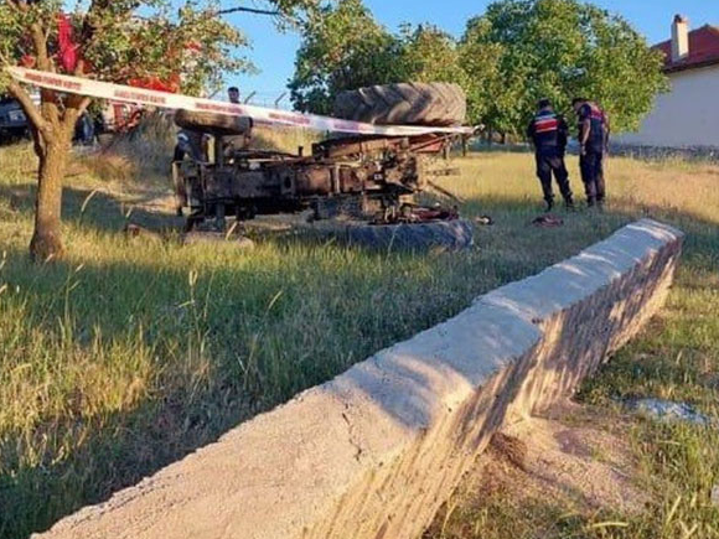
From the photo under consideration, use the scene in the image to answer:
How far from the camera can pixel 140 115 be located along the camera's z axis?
593 inches

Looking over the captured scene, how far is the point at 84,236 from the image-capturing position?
7667 mm

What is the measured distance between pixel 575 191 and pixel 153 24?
10.4m

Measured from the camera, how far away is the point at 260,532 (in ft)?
6.73

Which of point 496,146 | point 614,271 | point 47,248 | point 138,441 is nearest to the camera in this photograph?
point 138,441

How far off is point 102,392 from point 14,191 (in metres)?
8.61

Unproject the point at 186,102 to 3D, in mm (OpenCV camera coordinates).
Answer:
(-1344, -1302, 6930)

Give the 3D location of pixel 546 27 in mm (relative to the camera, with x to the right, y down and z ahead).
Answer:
(6273, -8127, 29630)

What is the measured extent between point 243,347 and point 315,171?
148 inches

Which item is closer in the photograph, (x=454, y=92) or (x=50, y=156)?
(x=50, y=156)

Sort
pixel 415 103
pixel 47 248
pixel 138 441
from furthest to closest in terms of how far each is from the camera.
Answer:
1. pixel 415 103
2. pixel 47 248
3. pixel 138 441

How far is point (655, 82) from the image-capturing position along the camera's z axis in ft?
99.0

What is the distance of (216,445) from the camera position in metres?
2.53

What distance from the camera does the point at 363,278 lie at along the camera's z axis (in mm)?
5661

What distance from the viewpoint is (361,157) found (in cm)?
791

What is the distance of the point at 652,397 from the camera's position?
4.42m

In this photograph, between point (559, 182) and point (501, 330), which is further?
point (559, 182)

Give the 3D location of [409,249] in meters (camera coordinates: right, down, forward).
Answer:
(0.40, -0.16, 7.11)

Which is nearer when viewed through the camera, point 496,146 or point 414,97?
point 414,97

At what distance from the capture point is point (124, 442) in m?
3.02

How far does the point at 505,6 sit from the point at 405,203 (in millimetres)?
25954

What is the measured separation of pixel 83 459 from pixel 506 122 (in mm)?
26296

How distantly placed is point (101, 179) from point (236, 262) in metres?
7.36
